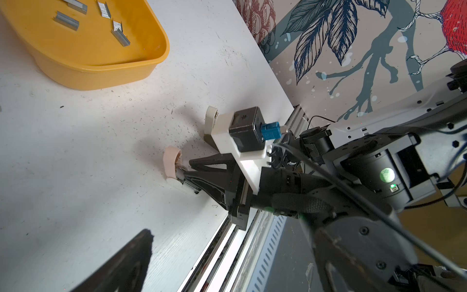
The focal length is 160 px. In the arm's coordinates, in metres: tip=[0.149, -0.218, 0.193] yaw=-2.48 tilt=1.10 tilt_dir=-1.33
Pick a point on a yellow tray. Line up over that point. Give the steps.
Yellow tray: at (83, 58)
Where the gripper would land: (143, 237)
Offset right in the picture ≈ -0.132 m
Offset up in the picture ≈ 0.210 m
Picture right, in the arm's axes = (cos(yaw), sin(yaw)) = (cos(-2.48), sin(-2.48)) = (-0.789, -0.614)
Picture up, in the arm's axes = (-sin(yaw), cos(yaw)) = (0.614, -0.789)
Move = offset right × picture right + offset up × picture up = -0.132 × (-0.789, -0.614) + 0.210 × (0.614, -0.789) = (0.233, -0.085) m
New position = tip + move = (0.149, -0.218) + (0.233, -0.085) = (0.382, -0.303) m
Distance to move = √(0.233² + (-0.085)²) = 0.248 m
Lined up to begin with (within 0.02 m)? 0.248 ≥ 0.02, so no
